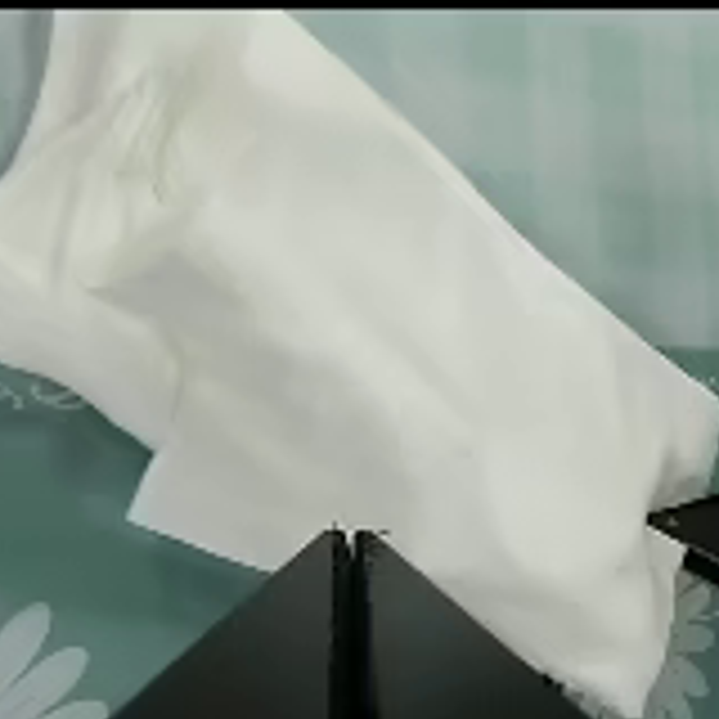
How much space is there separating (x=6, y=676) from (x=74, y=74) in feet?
0.642

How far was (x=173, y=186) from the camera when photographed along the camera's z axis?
37.2 centimetres

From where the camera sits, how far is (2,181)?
346 mm

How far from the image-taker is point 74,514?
0.347 metres

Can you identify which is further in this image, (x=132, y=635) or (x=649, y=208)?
(x=649, y=208)

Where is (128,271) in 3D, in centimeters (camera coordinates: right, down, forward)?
(-7.6, -2.9, 35.7)

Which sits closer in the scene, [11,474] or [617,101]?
[11,474]

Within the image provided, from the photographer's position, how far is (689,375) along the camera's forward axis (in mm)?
528

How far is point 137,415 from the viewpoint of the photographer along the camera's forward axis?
0.358 meters

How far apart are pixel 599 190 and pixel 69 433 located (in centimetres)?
27.6

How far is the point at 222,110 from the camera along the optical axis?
0.391 metres

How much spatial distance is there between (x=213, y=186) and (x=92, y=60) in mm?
57

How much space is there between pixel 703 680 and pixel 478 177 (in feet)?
0.868

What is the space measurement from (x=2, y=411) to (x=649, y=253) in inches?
12.44

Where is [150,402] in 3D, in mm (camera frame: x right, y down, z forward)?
(-70, 14, 360)

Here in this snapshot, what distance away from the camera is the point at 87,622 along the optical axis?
0.346 m

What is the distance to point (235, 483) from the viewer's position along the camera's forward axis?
1.230 ft

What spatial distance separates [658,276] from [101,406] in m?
0.288

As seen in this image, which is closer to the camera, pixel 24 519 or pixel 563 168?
pixel 24 519

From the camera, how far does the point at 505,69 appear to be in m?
0.476

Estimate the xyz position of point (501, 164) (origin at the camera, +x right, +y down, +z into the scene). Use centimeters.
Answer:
(6.1, -8.4, 46.9)
